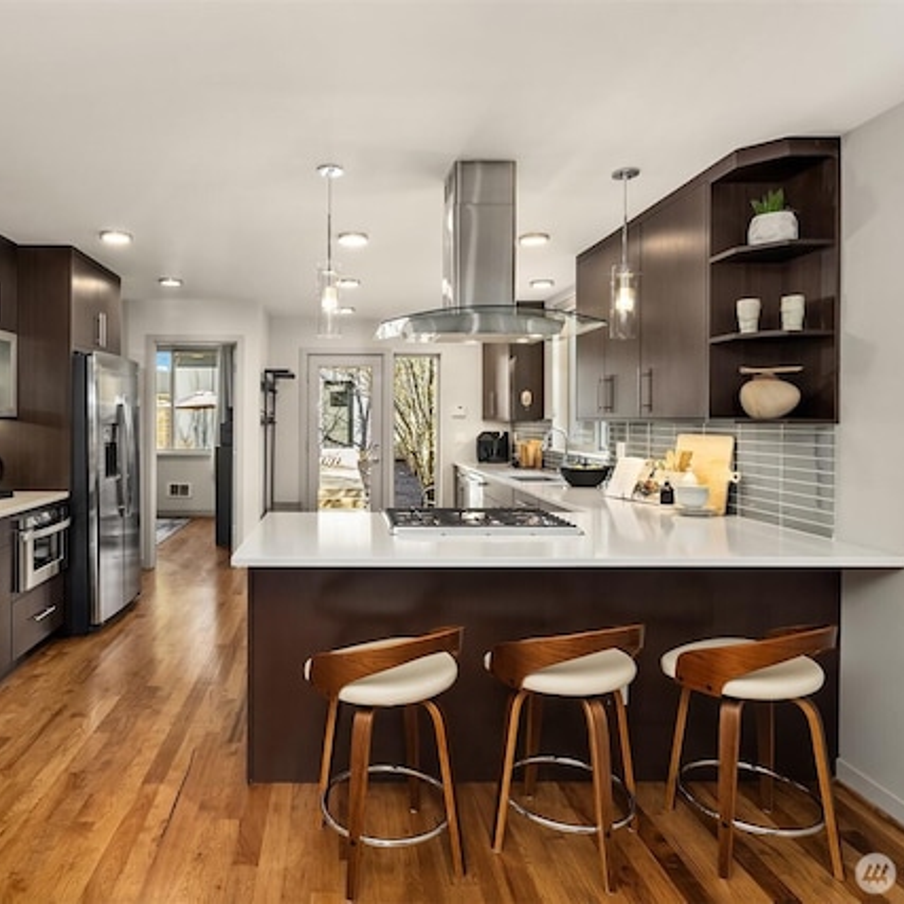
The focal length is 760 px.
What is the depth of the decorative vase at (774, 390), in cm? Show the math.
Opposite edges: (738, 395), (801, 395)
Real size ≈ 24.5 cm
Size in pixels = 801 − 738 = 63 px
Distance from the camera = focal length × real size ÷ size in pixels = 760 × 24.5 ÷ 63 = 295.6 cm
